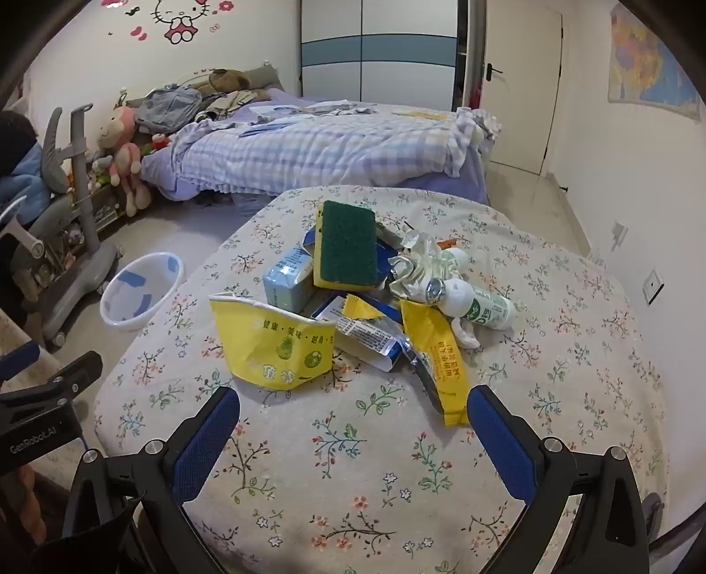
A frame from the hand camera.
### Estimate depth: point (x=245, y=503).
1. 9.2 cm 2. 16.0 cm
2

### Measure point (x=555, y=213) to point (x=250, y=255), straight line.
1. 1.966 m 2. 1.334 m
1

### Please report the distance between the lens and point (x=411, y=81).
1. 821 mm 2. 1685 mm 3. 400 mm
2

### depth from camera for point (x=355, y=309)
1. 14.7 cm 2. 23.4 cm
2

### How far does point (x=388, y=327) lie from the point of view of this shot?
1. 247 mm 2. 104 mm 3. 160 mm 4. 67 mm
1

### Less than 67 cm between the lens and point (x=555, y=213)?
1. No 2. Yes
1

